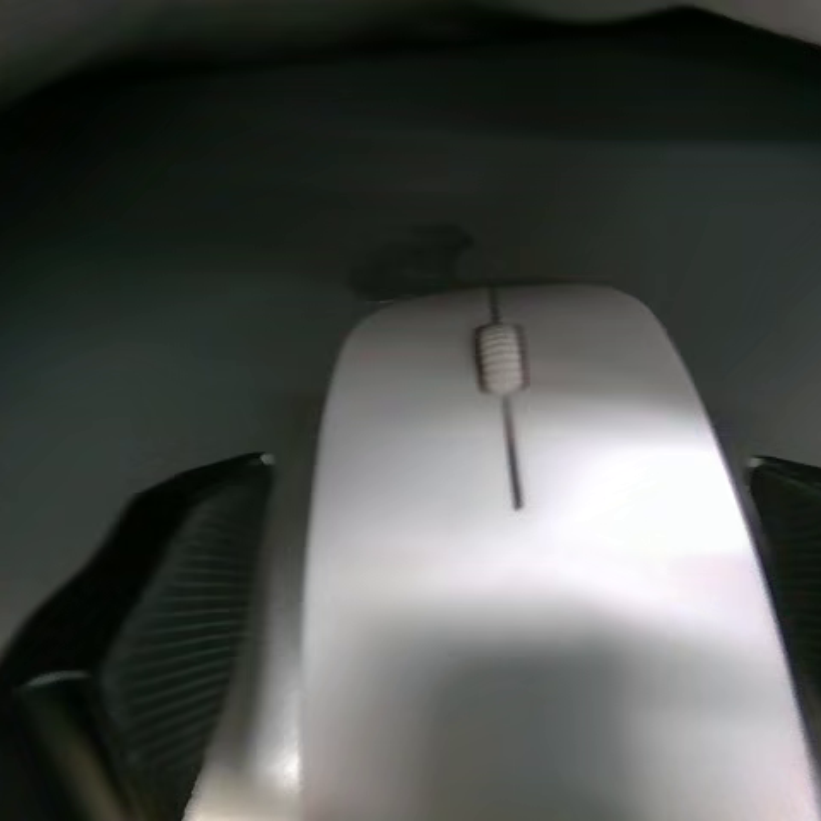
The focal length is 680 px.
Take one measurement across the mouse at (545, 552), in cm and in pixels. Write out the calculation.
Physical size: about 5.3 cm
Endpoints: (307, 552), (755, 552)
Apparent size = 755 - 307 = 448 px
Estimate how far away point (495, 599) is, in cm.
7.4
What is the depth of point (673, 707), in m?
0.068
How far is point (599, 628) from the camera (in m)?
0.072
